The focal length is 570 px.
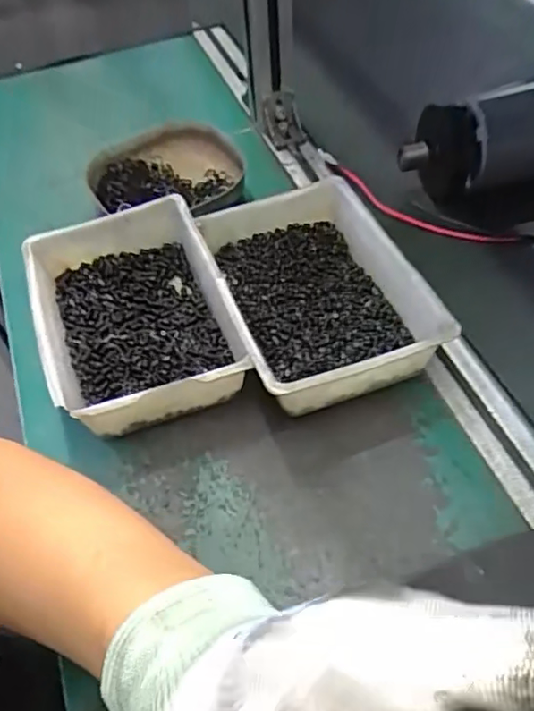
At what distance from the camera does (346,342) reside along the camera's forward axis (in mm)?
432

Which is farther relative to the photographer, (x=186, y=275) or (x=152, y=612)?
(x=186, y=275)

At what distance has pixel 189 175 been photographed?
2.023 feet

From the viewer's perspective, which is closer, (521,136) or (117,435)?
(117,435)

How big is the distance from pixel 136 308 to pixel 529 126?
37.3 centimetres

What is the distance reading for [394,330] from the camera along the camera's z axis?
438 millimetres

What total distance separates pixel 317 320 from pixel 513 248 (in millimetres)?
200

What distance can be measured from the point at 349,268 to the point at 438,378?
0.128 meters

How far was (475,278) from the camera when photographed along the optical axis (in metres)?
0.505

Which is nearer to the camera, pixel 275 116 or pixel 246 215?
pixel 246 215

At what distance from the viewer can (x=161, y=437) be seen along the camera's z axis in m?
0.415

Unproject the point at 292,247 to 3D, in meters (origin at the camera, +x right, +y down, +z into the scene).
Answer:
(0.022, -0.090, 0.504)

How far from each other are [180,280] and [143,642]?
0.380 metres

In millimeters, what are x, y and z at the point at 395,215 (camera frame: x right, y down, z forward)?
(118, -126, 541)

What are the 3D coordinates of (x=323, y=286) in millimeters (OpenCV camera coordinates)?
(46, -55, 480)

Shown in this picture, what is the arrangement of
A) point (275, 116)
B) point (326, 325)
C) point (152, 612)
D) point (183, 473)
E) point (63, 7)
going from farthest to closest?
point (63, 7), point (275, 116), point (326, 325), point (183, 473), point (152, 612)

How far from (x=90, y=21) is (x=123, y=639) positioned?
3.844 feet

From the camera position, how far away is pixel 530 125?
1.707ft

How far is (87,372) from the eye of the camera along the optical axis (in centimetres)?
42.8

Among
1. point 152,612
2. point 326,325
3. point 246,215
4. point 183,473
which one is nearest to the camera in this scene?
point 152,612

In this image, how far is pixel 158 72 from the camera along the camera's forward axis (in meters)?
0.806

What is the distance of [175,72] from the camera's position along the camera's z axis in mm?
799

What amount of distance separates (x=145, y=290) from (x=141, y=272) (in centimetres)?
2.2
